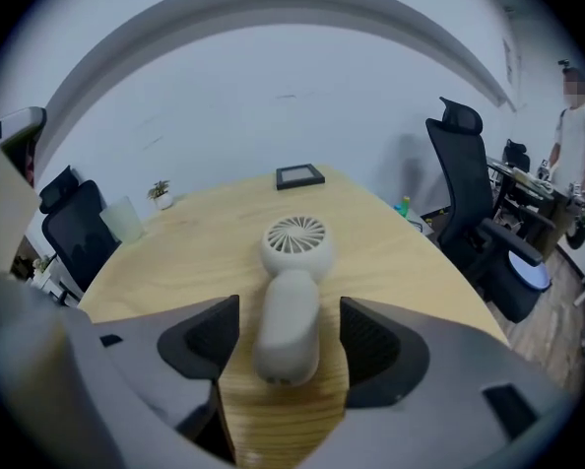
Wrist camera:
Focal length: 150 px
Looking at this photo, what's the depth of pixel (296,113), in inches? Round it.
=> That's 20 in.
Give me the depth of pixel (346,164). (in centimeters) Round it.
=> Somewhere near 69 cm.
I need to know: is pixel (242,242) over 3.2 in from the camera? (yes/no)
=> Yes
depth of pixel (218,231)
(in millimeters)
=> I'd say 223 mm.
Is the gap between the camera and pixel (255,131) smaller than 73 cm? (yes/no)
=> Yes
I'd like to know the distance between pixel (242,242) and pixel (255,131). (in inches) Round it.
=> They're about 22 in apart.
